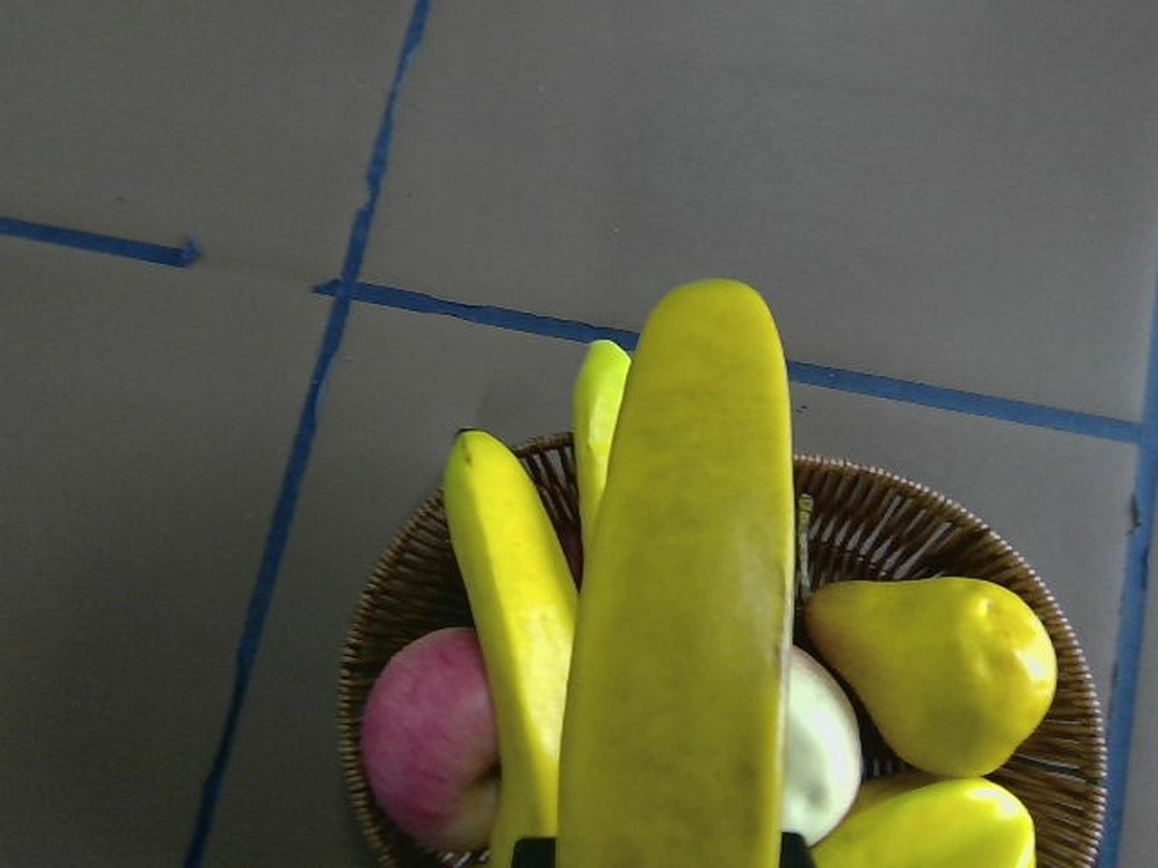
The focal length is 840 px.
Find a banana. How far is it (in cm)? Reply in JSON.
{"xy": [673, 722], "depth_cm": 11.0}
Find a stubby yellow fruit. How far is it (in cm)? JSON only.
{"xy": [947, 659], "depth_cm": 30.8}
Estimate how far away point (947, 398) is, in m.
0.404
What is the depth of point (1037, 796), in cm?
34.4
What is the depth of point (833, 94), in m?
0.436
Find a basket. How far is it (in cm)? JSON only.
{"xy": [882, 528], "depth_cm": 37.3}
